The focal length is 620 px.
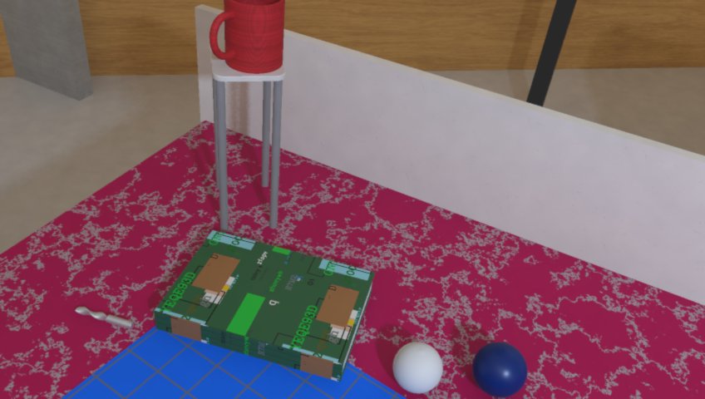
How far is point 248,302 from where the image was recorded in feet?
2.665

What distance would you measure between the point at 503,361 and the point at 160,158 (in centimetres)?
69.5

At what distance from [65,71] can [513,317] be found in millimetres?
2236

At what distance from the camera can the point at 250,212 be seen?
1.017m

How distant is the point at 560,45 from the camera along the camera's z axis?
2577mm

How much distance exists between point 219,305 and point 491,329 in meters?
0.374

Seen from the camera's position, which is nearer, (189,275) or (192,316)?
(192,316)

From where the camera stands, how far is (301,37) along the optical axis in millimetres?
1041

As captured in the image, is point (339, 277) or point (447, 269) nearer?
point (339, 277)

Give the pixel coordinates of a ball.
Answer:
(500,369)

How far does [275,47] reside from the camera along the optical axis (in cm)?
81.4

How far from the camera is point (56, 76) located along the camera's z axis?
2.544m

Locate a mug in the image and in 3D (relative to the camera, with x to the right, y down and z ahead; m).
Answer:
(250,35), at (-0.129, -0.208, 0.788)

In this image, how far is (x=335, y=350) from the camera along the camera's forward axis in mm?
764

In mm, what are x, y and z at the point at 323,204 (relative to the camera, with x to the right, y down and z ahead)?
(-49, 9, 1053)

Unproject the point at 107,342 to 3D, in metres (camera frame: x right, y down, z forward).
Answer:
(-0.308, 0.179, 0.783)

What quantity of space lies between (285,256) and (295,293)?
7.5 centimetres

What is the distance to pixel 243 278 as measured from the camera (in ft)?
2.772

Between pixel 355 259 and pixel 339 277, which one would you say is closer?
pixel 339 277
